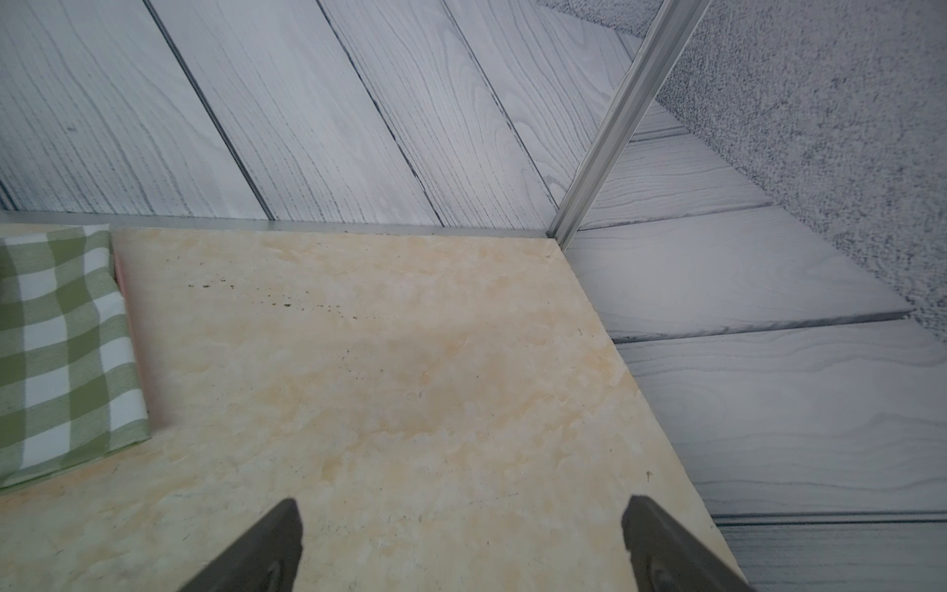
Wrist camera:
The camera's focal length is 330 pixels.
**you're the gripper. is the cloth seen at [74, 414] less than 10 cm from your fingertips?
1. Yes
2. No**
2. No

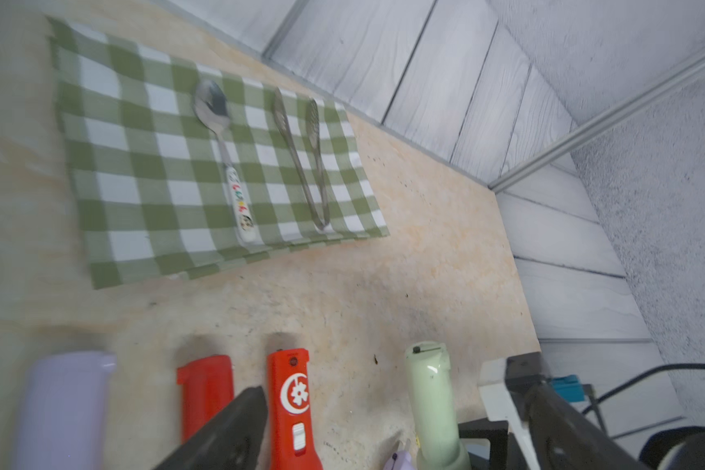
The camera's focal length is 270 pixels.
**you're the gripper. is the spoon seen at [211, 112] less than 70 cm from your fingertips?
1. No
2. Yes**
2. Yes

